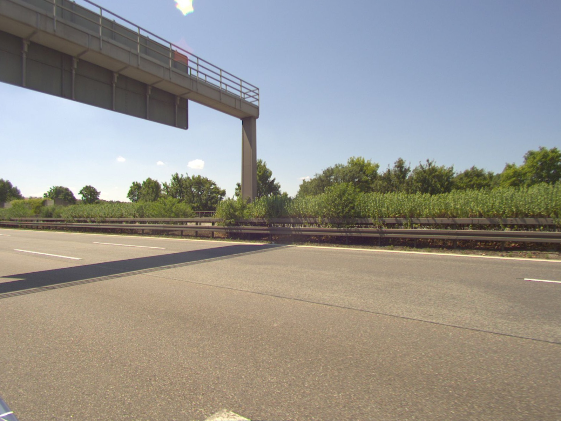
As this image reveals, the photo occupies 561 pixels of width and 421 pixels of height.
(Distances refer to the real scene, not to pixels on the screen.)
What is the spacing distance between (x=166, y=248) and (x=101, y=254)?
2689 millimetres

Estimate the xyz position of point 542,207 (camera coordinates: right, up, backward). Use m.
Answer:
(8.01, 0.08, -11.35)

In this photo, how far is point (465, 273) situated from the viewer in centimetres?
827

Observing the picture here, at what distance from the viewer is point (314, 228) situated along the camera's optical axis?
51.8ft

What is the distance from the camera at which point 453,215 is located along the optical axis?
12681 millimetres

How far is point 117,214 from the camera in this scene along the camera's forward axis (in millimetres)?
24748

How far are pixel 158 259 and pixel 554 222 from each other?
1224cm

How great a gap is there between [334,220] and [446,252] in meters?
4.48

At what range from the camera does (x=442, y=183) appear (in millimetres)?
33220

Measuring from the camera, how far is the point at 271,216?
1717cm

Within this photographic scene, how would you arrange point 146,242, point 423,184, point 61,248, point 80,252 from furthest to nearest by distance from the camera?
1. point 423,184
2. point 146,242
3. point 61,248
4. point 80,252

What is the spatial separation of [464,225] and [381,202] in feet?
9.84

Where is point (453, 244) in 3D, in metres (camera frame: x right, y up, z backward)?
(6.17, -1.19, -13.05)

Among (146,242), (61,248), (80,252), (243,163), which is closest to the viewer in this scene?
(80,252)

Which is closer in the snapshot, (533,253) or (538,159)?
(533,253)

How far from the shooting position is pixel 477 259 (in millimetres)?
10688

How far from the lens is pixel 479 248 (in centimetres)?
1237

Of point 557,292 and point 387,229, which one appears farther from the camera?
point 387,229

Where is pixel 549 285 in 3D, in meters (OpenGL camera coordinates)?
(5.04, -1.37, -7.00)

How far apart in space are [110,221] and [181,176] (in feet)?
99.4

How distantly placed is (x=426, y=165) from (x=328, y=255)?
25643 mm

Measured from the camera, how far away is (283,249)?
1398cm

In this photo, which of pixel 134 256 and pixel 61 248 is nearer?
pixel 134 256
